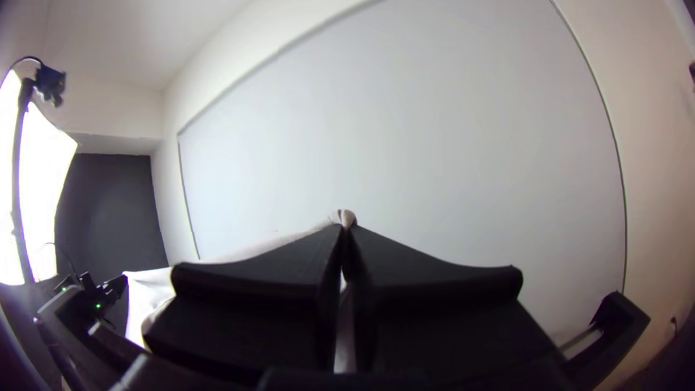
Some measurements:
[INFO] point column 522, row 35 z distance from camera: 51.5 centimetres
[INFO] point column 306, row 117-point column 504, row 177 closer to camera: Point column 504, row 177
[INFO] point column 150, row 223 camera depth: 138.0 centimetres
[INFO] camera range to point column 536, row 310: 48.9 centimetres
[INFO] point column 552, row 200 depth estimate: 49.8 centimetres
